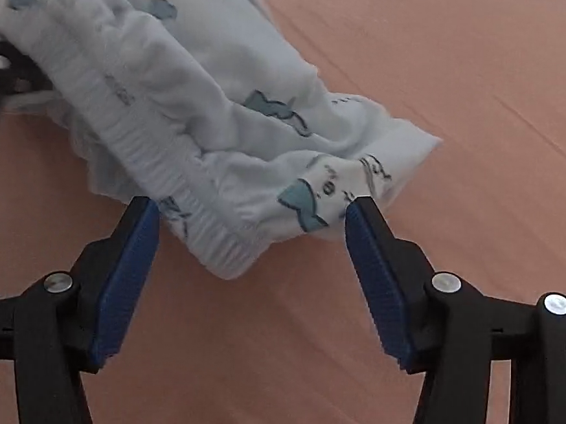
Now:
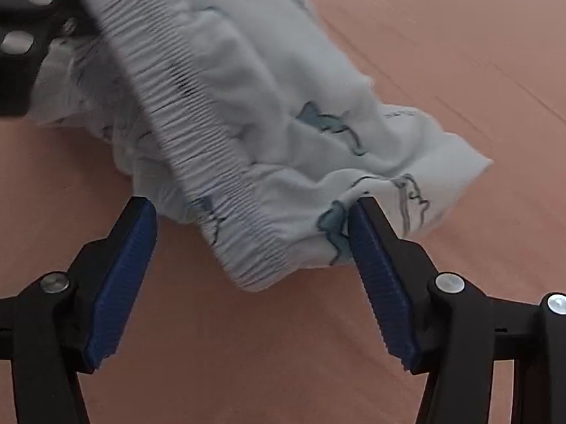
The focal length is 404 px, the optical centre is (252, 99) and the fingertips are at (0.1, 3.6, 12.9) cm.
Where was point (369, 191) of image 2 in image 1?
[333, 169]
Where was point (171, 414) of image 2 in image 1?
[130, 392]
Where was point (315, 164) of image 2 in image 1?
[264, 146]
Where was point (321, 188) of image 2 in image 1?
[275, 167]
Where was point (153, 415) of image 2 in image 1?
[112, 392]
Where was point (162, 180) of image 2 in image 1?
[115, 170]
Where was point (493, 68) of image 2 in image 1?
[449, 61]
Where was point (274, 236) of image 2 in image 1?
[241, 219]
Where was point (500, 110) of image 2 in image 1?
[452, 98]
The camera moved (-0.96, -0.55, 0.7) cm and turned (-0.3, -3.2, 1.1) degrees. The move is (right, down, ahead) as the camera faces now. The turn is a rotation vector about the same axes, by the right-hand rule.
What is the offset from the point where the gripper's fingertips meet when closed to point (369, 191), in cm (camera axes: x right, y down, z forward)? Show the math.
Same point in image 1: (333, 169)
Lens distortion: too large to triangulate
Depth by eye ≈ 12.9 cm
Right of the camera ≈ 3.9 cm
Down from the camera ≈ 3.1 cm
From the fingertips = (right, down, depth) − fingertips = (3.9, 3.1, 12.9) − (0.1, 3.6, 12.9) = (3.8, -0.5, 0.0) cm
If I closed now, would that point be between the fingertips? maybe
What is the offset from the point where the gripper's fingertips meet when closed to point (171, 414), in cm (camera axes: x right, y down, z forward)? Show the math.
Same point in image 1: (130, 392)
Lens distortion: too large to triangulate
Depth by eye ≈ 12.9 cm
Right of the camera ≈ -3.4 cm
Down from the camera ≈ 13.3 cm
From the fingertips = (right, down, depth) − fingertips = (-3.4, 13.3, 12.9) − (0.1, 3.6, 12.9) = (-3.5, 9.7, 0.0) cm
If I closed now, would that point be between the fingertips? no
